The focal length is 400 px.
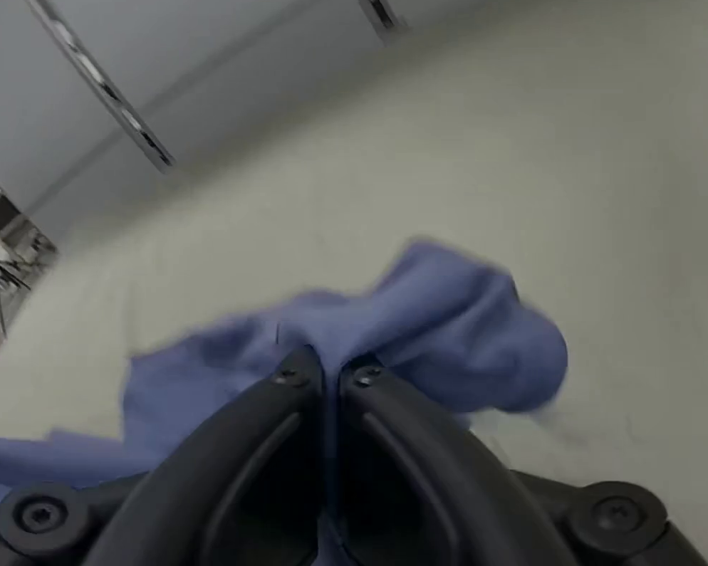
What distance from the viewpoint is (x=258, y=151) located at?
768 mm

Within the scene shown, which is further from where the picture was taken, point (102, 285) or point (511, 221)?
point (102, 285)

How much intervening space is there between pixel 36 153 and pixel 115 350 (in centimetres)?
151.5

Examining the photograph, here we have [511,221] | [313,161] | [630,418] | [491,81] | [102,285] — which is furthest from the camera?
[102,285]

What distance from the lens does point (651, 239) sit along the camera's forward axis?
10.50 inches

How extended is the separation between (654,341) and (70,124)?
1878 millimetres

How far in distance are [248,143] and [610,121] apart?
0.712 m

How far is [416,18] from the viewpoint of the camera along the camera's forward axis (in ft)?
3.656

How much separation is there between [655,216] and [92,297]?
901 millimetres

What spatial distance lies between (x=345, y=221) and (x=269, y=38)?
3.396 ft

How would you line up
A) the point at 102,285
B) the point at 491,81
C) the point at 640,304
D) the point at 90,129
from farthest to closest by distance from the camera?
the point at 90,129 → the point at 102,285 → the point at 491,81 → the point at 640,304

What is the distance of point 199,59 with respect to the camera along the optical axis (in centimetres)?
118.6

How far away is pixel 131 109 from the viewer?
4.288 ft

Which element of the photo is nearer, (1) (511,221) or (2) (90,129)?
(1) (511,221)

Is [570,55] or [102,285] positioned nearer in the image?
[570,55]

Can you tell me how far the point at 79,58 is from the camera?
1.116 meters

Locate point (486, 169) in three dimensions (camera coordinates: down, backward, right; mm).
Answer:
(-115, -405, 143)

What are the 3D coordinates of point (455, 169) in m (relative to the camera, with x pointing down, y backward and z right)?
(-0.122, -0.430, 0.115)

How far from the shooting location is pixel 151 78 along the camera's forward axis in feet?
4.015

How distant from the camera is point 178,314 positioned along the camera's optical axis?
531mm

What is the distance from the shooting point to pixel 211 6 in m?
1.050

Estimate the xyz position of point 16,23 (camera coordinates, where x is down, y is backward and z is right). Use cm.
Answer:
(-91.6, -95.5, -132.2)

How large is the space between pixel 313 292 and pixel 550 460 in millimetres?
282
